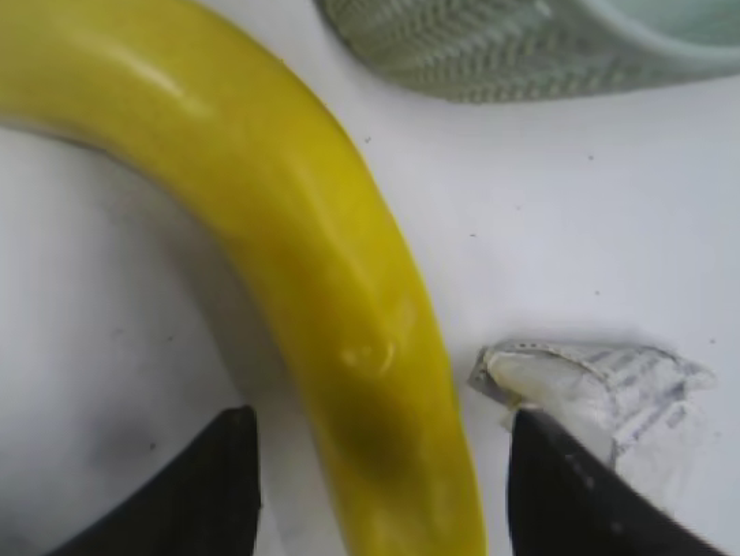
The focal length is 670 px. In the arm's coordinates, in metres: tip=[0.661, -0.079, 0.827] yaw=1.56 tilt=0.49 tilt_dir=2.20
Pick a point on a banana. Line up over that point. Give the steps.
Banana: pixel (342, 329)
Spot straight below the gripper: (347, 444)
Gap right in the image ≈ -0.002 m
Gap up in the image ≈ 0.024 m
Image right, in the arm's axes = (cos(yaw), sin(yaw)) = (cos(1.56), sin(1.56)) = (0.011, 1.000)
Image up, in the arm's axes = (-sin(yaw), cos(yaw)) = (-1.000, 0.011)
Move = gap right × image right + gap up × image up = -0.002 × (0.011, 1.000) + 0.024 × (-1.000, 0.011) = (-0.024, -0.002) m
New position = tip + move = (0.661, -0.079) + (-0.024, -0.002) = (0.637, -0.081) m
Length of the move = √((-0.024)² + (-0.002)²) = 0.024 m
Lined up before the move (within 0.02 m)? 0.024 ≥ 0.02, so no
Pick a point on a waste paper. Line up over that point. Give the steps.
Waste paper: pixel (602, 385)
Spot straight below the gripper: (347, 444)
Gap right in the image ≈ 0.058 m
Gap up in the image ≈ 0.009 m
Image right, in the arm's axes = (cos(yaw), sin(yaw)) = (cos(1.56), sin(1.56)) = (0.011, 1.000)
Image up, in the arm's axes = (-sin(yaw), cos(yaw)) = (-1.000, 0.011)
Move = gap right × image right + gap up × image up = 0.058 × (0.011, 1.000) + 0.009 × (-1.000, 0.011) = (-0.008, 0.058) m
New position = tip + move = (0.661, -0.079) + (-0.008, 0.058) = (0.653, -0.021) m
Length of the move = √((-0.008)² + 0.058²) = 0.059 m
Lined up before the move (within 0.02 m)? 0.059 ≥ 0.02, so no
